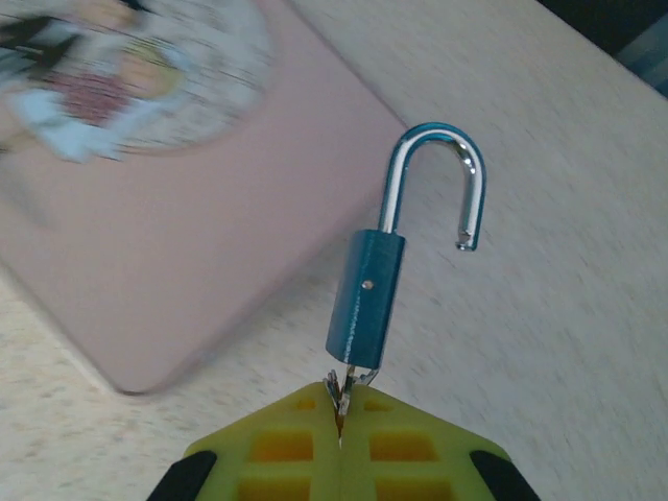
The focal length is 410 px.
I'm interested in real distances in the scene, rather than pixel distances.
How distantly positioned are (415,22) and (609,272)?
270 mm

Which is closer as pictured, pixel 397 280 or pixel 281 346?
pixel 397 280

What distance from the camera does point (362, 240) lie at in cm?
7.5

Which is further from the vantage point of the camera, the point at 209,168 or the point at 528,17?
the point at 528,17

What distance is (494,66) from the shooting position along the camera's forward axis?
36.8cm

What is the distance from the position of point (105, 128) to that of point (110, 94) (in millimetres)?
16

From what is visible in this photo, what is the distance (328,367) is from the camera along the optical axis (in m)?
0.249

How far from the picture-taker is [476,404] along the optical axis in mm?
270

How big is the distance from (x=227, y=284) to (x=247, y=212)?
0.104 ft

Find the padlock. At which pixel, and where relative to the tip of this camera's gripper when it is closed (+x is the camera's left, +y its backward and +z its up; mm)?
[367, 296], offset (-4, 21, 27)

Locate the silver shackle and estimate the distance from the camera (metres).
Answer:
(392, 193), 0.078 metres

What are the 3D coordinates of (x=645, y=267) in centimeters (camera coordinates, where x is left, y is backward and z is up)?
(-27.0, -35.1, -1.1)

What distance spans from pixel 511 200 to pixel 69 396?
0.325 meters

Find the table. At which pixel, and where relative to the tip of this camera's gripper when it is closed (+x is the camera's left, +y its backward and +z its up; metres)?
[564, 313], offset (-0.174, -0.219, -0.011)

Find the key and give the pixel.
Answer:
[341,392]

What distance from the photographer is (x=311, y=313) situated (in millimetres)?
255

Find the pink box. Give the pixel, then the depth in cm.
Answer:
[157, 261], 15.5 cm

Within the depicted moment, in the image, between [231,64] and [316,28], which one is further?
[316,28]

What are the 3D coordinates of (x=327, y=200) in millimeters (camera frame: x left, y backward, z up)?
(4, -183, 24)

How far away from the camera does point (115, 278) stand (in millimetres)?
149

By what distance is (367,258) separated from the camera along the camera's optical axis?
7.3 centimetres

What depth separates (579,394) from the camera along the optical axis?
295 mm
